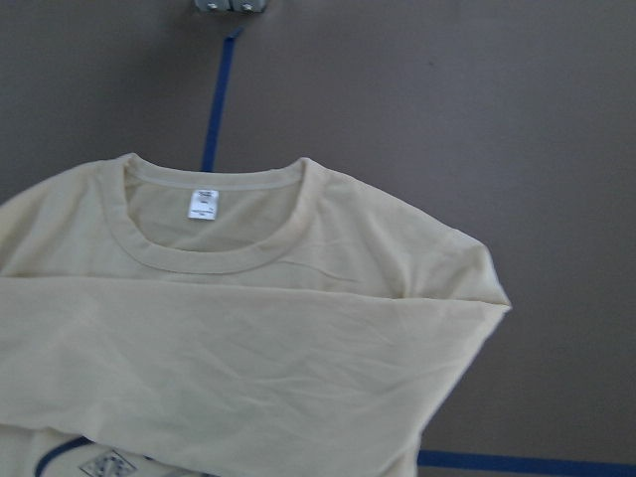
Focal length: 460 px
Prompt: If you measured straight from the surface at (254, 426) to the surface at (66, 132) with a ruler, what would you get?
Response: 12 in

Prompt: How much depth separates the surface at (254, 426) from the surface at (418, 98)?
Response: 3 in

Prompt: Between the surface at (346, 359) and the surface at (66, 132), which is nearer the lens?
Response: the surface at (346, 359)

